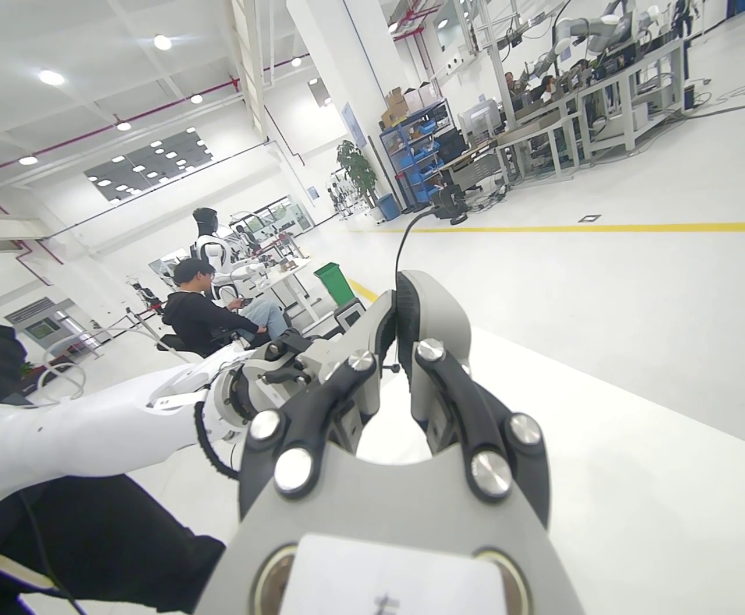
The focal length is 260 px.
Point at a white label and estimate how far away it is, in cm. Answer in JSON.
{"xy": [337, 575], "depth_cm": 4.5}
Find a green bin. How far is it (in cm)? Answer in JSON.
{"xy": [329, 274], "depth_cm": 256.8}
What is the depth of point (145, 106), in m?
4.685
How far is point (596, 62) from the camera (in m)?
2.820
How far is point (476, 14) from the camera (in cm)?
321.4
